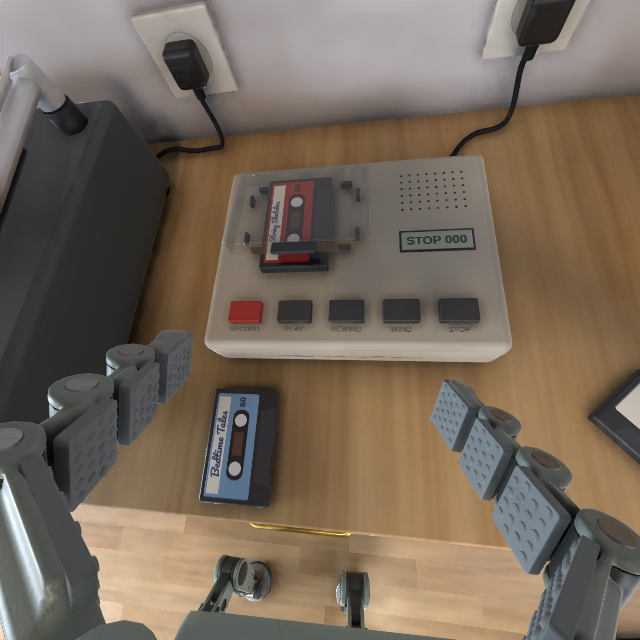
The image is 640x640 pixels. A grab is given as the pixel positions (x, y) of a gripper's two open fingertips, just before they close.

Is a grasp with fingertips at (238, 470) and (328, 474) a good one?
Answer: No

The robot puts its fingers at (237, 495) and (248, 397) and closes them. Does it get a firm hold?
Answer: No

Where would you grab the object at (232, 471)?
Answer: [[201, 441], [287, 447]]

